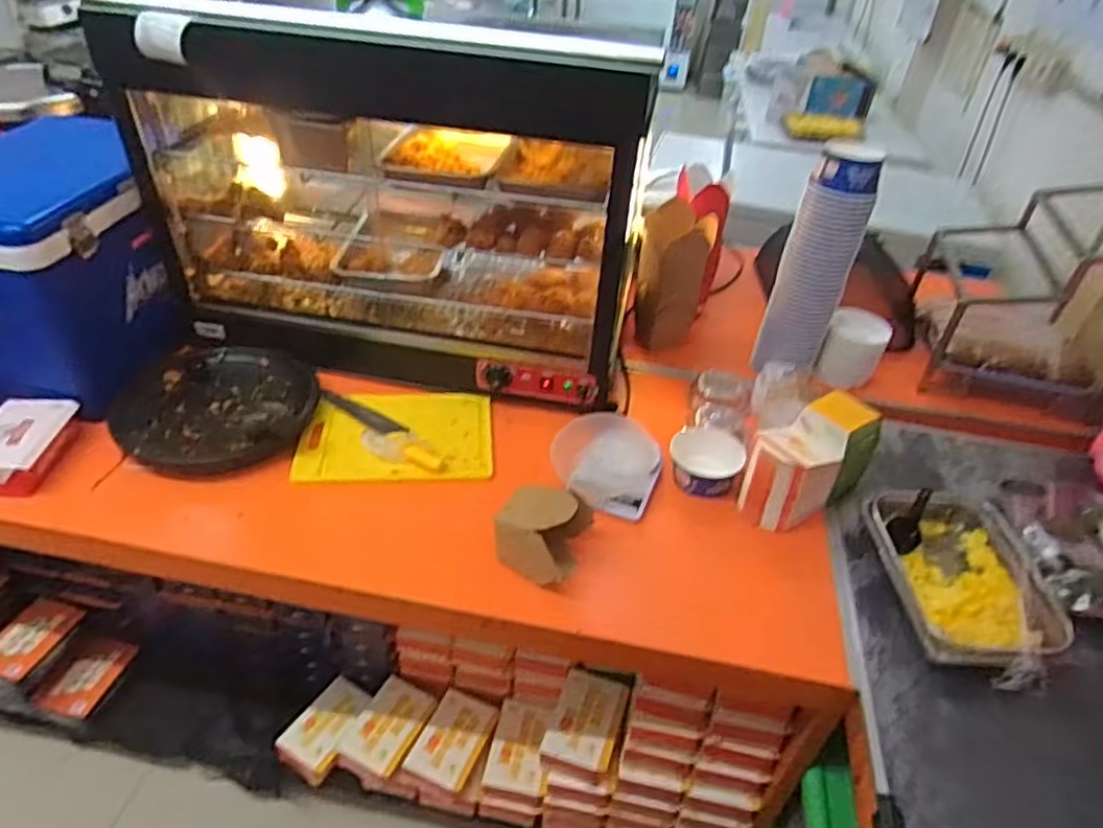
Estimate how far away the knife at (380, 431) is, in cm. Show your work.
Opposite edges: (321, 399), (446, 466)
Actual size parallel to the image plane ≈ 26.4 cm
Apparent size = √((446 - 321)² + (466 - 399)²) = 142 px
Focal length ≈ 700 px
Distance = focal length · actual size / apparent size = 700 · 26.4 / 142 = 130.1 cm
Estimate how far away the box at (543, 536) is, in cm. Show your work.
Opposite edges: (543, 485), (543, 587)
Actual size parallel to the image plane ≈ 15.0 cm
Apparent size = 587 - 485 = 102 px
Distance = focal length · actual size / apparent size = 700 · 15.0 / 102 = 102.9 cm
